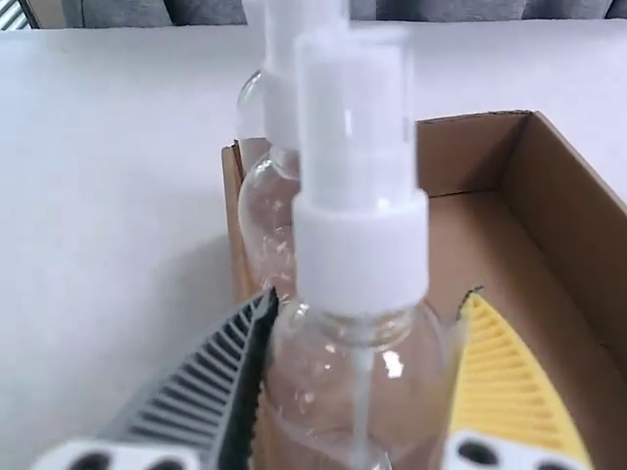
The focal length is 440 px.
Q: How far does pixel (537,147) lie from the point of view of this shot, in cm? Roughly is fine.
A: around 26 cm
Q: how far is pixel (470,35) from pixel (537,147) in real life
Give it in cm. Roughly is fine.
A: around 24 cm
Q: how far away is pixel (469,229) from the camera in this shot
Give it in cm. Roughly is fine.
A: around 29 cm
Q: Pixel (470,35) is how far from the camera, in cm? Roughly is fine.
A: around 45 cm
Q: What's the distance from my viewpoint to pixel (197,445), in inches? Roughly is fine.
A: around 3 in
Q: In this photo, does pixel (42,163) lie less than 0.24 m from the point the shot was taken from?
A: nope
